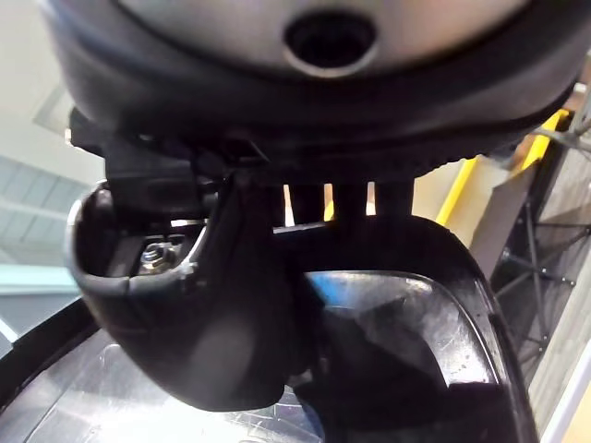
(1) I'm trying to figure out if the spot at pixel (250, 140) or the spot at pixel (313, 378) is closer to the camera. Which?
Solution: spot at pixel (250, 140)
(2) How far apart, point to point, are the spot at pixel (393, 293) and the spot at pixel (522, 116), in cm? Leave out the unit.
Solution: 5.5
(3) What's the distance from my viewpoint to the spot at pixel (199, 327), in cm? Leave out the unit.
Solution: 6.3
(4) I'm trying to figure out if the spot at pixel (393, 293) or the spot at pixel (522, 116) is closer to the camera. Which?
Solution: spot at pixel (522, 116)
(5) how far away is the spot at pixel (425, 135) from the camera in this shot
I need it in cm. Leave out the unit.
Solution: 5.9
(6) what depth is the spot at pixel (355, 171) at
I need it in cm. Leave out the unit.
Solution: 7.0
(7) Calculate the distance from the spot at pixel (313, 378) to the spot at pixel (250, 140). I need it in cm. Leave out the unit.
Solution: 7.1
